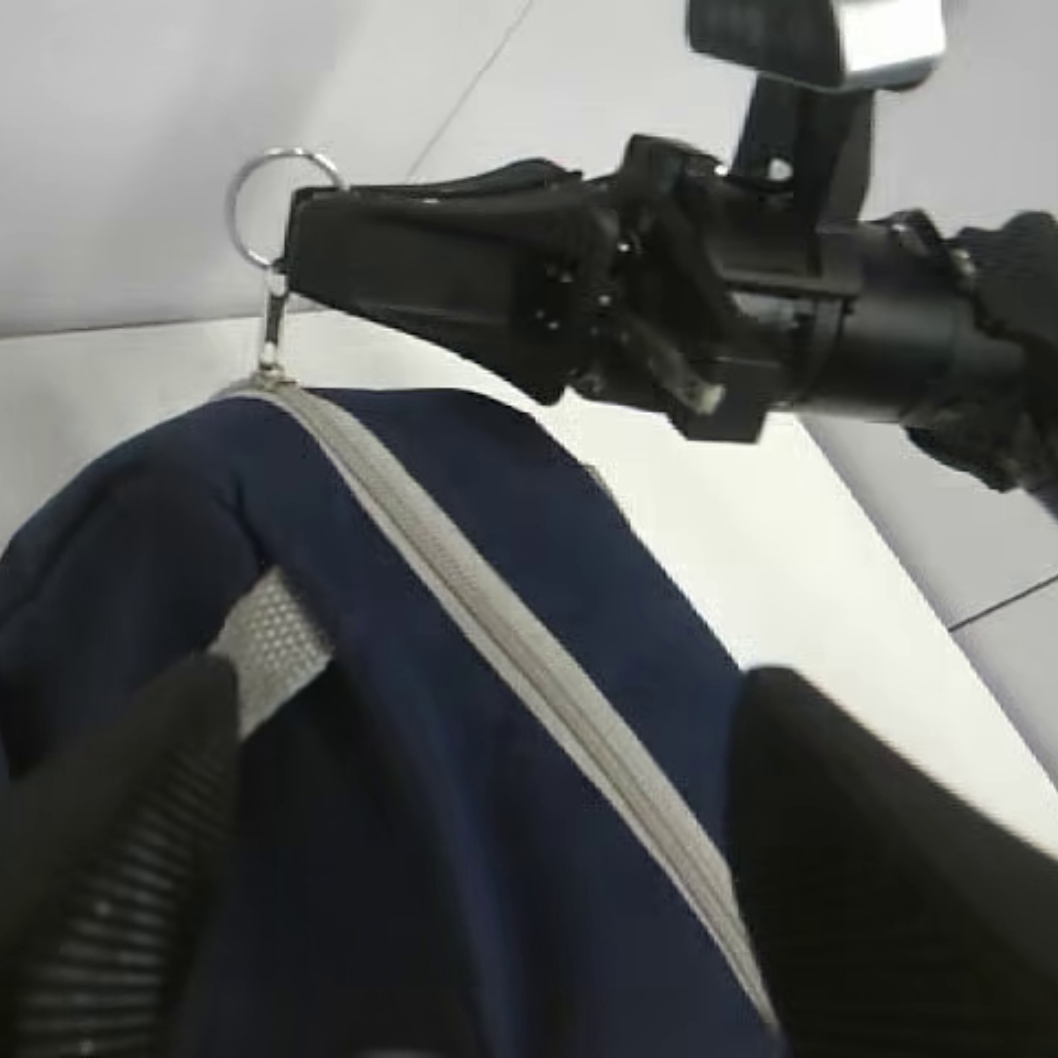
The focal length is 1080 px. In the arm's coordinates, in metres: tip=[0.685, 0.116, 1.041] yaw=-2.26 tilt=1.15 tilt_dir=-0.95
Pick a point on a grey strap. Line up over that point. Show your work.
Grey strap: at (274, 640)
Spot straight below the gripper: below the picture
Gap right in the picture ≈ -0.011 m
Gap up in the picture ≈ 0.044 m
Picture right, in the arm's axes = (cos(yaw), sin(yaw)) = (cos(-2.26), sin(-2.26)) = (-0.636, -0.772)
Picture up, in the arm's axes = (-sin(yaw), cos(yaw)) = (0.772, -0.636)
Move = gap right × picture right + gap up × picture up = -0.011 × (-0.636, -0.772) + 0.044 × (0.772, -0.636) = (0.041, -0.019) m
New position = tip + move = (0.685, 0.116) + (0.041, -0.019) = (0.726, 0.097) m
Distance to move = √(0.041² + (-0.019)²) = 0.045 m
Lined up already (within 0.02 m)? 0.045 ≥ 0.02, so no
